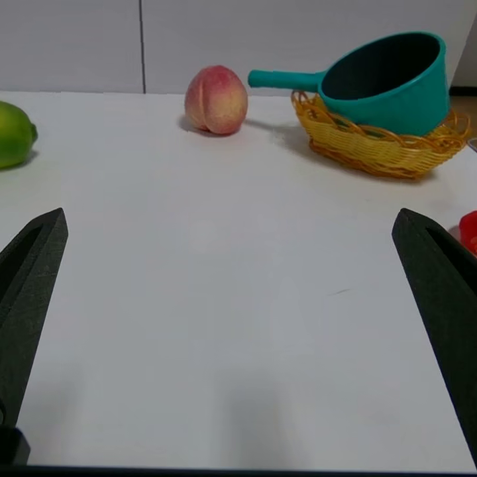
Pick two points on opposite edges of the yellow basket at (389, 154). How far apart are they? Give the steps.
Real size ≈ 14.0 cm
Edge pixels: (305, 129), (461, 148)
Size in the image = √((461 - 305)² + (148 - 129)²) = 157 px
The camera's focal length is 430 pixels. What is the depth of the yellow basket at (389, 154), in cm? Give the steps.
Depth = focal length · real size / size in the image = 430 · 14.0 / 157 = 38.3 cm
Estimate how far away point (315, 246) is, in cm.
33.4
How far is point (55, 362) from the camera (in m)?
0.249
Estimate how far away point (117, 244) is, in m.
0.335
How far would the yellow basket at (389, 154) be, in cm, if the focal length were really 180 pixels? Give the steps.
Depth = focal length · real size / size in the image = 180 · 14.0 / 157 = 16.1 cm
